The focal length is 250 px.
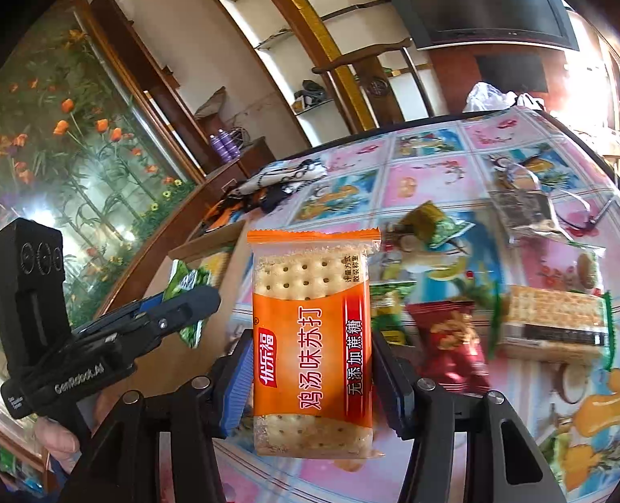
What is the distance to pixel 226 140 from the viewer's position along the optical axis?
1.432 metres

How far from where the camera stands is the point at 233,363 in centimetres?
8.7

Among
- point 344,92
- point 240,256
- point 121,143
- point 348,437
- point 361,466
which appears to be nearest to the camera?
point 348,437

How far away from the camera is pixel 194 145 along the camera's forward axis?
1479mm

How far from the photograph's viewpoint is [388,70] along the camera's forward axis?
113.0cm

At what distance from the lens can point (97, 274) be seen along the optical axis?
80.8 centimetres

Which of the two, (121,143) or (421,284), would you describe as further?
(121,143)

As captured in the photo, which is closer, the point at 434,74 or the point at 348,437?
the point at 348,437

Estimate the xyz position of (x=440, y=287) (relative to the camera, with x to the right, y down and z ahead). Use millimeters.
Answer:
(108, 29, 184)

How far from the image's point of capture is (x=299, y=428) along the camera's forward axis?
0.090 m

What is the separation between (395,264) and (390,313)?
2.98 inches

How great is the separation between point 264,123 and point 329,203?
155.7 cm

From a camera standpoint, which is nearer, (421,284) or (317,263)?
(317,263)

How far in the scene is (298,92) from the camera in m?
1.310

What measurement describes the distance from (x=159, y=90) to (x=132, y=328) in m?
1.829

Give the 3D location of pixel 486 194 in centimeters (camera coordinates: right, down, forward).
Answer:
(20.5, -7.1, 23.0)

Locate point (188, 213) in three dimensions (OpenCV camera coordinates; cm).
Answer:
(-67.5, -22.1, 125.5)

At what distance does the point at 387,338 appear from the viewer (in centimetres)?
15.3

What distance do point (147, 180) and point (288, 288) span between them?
4.725ft

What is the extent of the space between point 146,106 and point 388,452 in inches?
66.91

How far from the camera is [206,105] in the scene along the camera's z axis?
1.413 metres

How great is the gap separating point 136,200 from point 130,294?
518mm

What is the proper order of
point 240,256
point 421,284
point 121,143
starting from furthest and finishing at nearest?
point 121,143
point 240,256
point 421,284
